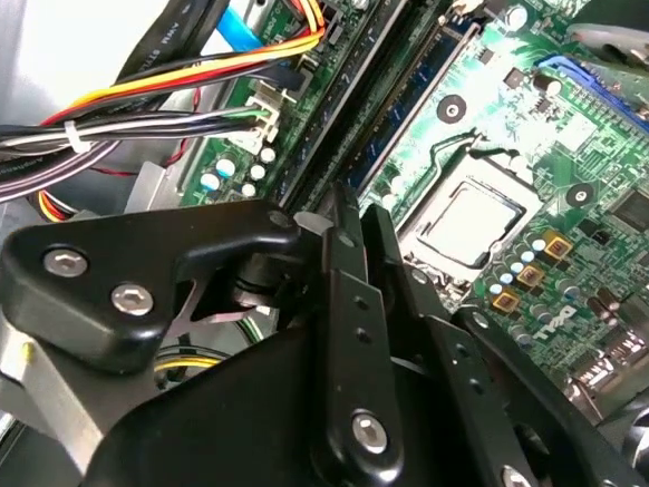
How far away does the point at (x=11, y=270) sit from the point where this was shot?
Answer:
I'd estimate 6.7 centimeters.
How far away does the point at (x=337, y=8) sit from the point where this was shot?
Answer:
I'd estimate 14.9 centimeters.
How far away does the point at (x=402, y=390) sit from the point where this was shot?
Answer:
I'd estimate 8.7 centimeters.
How far away does the point at (x=210, y=29) sit from the point where this was shot?
Answer:
I'd estimate 12.3 centimeters.
How far away does the point at (x=168, y=51) sit from the point where this was shot?
Answer:
I'd estimate 12.1 centimeters.
How far away does the point at (x=287, y=127) sit from the point where this was shot?
Answer:
I'd estimate 17.7 centimeters.
